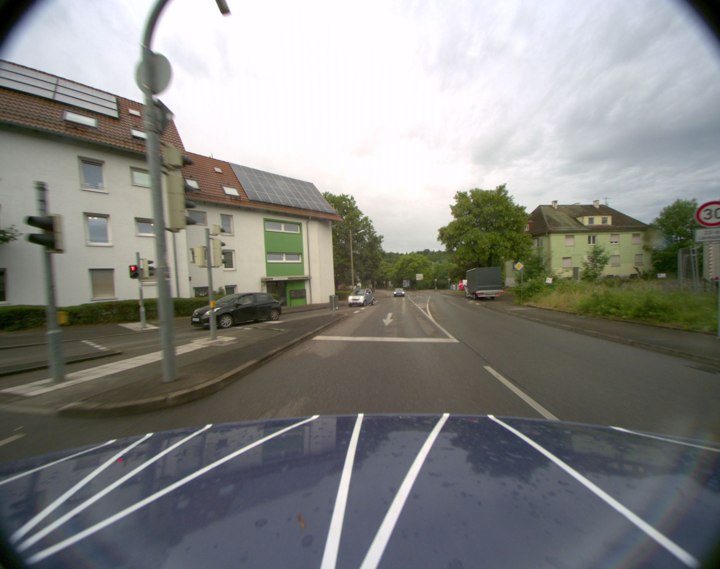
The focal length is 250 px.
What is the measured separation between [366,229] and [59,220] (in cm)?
3316

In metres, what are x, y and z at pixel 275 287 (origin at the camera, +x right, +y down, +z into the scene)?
(-8.40, 0.03, 24.85)

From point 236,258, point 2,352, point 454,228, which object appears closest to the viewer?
point 2,352

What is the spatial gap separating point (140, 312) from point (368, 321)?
396 inches

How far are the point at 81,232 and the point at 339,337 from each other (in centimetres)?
1421

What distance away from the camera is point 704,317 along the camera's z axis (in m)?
6.68

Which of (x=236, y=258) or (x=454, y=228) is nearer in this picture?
(x=236, y=258)

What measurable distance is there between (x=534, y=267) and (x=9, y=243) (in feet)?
93.2

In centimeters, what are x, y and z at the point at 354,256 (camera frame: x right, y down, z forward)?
(-111, -507, 4176)

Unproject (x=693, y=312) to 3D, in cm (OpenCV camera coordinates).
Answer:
(955, 72, 727)

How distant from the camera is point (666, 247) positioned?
3136 cm

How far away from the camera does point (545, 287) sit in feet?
53.6

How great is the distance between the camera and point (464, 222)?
31007 millimetres

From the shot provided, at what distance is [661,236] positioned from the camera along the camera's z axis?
1391 inches

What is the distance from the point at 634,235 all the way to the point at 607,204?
23.4 ft

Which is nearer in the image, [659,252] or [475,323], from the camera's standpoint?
[475,323]

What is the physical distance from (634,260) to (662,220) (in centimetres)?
553

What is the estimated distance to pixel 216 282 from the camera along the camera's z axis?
1894cm

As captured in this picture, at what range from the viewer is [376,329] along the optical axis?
9.64 meters

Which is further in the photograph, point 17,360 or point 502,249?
point 502,249

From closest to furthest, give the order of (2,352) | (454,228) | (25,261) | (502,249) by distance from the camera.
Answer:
(2,352) → (25,261) → (502,249) → (454,228)

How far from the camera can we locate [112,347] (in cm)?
801

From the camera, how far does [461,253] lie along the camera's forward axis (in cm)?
3033
